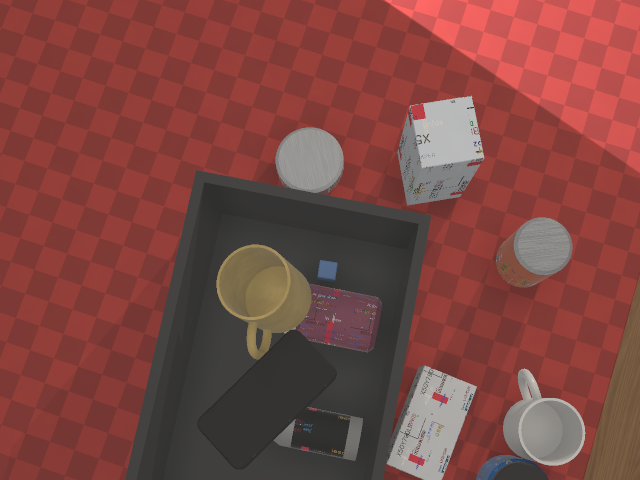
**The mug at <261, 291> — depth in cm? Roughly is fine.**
around 108 centimeters

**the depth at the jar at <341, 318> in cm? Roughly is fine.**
around 107 centimeters

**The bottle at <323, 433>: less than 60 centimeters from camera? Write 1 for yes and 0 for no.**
0

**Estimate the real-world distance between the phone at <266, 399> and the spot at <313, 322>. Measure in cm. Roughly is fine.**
around 12 centimeters

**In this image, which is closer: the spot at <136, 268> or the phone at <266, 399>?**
the phone at <266, 399>

